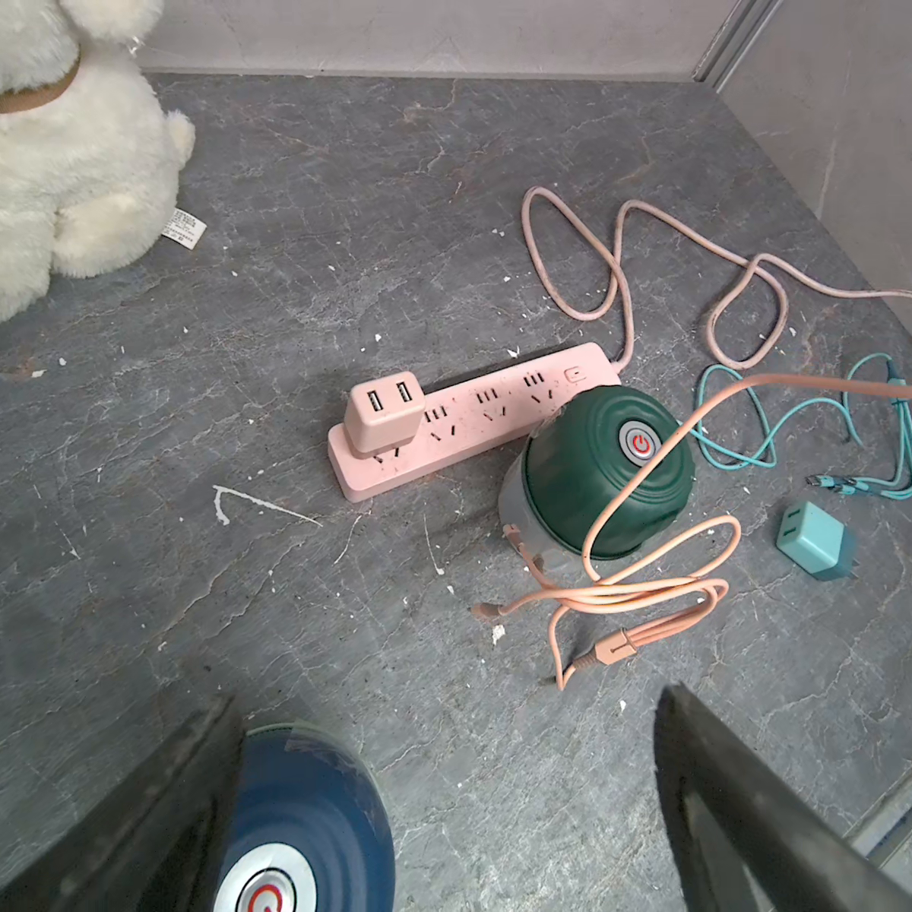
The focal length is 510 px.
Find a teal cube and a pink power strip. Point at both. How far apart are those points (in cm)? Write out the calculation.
Teal cube: pixel (817, 543), depth: about 38.8 cm
Pink power strip: pixel (487, 410), depth: about 35.8 cm
Offset across the image: about 27.0 cm
Depth offset = 38.8 - 35.8 = 3.0 cm
Straight-line distance = sqrt(offset across the image^2 + depth offset^2) = sqrt(27.0^2 + 3.0^2) = 27.2 cm
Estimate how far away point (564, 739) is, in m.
0.305
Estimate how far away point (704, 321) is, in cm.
50.2
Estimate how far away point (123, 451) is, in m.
0.307
